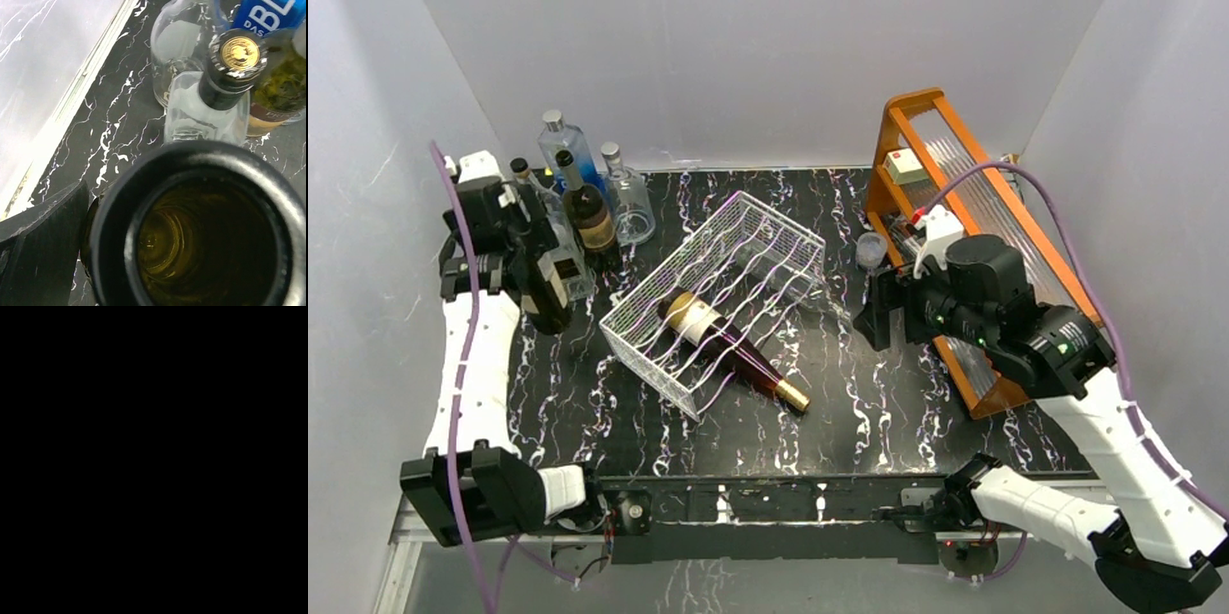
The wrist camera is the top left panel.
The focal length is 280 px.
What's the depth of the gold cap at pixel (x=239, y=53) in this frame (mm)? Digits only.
136
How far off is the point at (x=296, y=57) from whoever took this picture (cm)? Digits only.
20.3
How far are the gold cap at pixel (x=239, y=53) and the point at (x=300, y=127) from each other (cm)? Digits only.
33.3
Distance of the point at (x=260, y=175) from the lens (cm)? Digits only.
6.4
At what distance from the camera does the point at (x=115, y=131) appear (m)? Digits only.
0.419
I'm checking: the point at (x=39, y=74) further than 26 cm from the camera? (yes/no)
Yes
